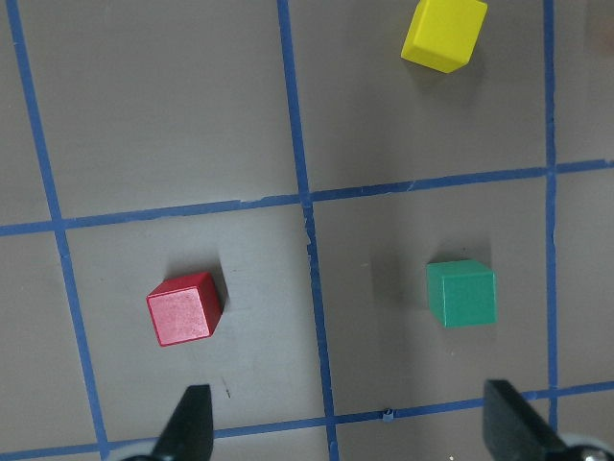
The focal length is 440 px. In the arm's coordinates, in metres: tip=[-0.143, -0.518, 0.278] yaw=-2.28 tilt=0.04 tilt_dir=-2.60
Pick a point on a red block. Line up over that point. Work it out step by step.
Red block: pixel (184, 304)
Going straight down, the gripper lands at: (313, 254)
Gap right in the picture ≈ -0.115 m
Gap up in the picture ≈ -0.033 m
Picture right, in the arm's axes = (cos(yaw), sin(yaw)) = (cos(-2.28), sin(-2.28)) = (-0.651, -0.759)
Picture up, in the arm's axes = (-sin(yaw), cos(yaw)) = (0.759, -0.651)
Move = gap right × picture right + gap up × picture up = -0.115 × (-0.651, -0.759) + (-0.033) × (0.759, -0.651) = (0.050, 0.109) m
Target = tip + move = (-0.143, -0.518) + (0.050, 0.109) = (-0.093, -0.409) m
Length of the move = √(0.050² + 0.109²) = 0.120 m
Lined up before the move (within 0.02 m)? 0.120 ≥ 0.02, so no
